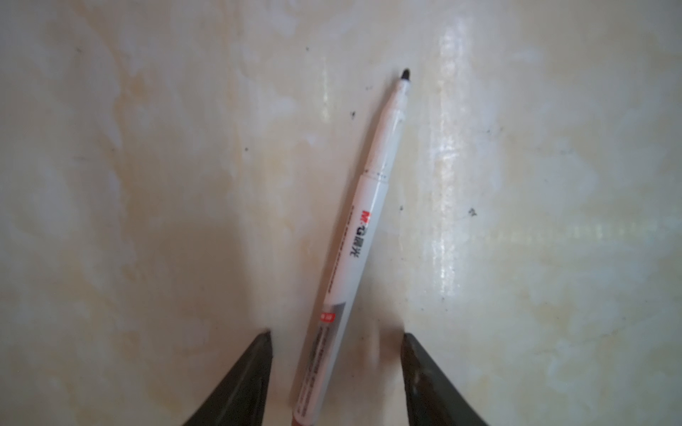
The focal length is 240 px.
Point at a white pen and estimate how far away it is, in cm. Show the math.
Pixel: (373, 184)
Endpoints: (340, 244), (368, 252)
Size in pixels = √((368 - 340)² + (252 - 244)²) = 29 px
Actual size ≈ 1.0 cm
Distance = focal length · actual size / size in pixels = 240 · 1.0 / 29 = 8.3 cm
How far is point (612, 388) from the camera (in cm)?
10.3
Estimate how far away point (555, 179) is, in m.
0.085
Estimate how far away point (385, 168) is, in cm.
8.4
